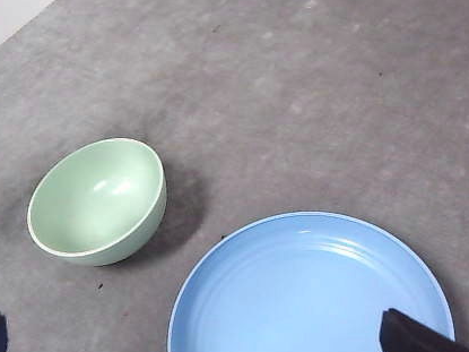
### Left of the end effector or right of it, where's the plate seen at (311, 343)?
Right

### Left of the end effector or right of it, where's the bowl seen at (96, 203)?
Left

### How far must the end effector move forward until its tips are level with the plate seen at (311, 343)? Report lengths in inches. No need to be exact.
Roughly 8 inches

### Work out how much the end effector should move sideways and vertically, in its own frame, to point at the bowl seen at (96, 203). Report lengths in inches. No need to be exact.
Left by 4 inches and down by 5 inches

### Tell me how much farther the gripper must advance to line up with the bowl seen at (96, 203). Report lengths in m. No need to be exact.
Roughly 0.39 metres

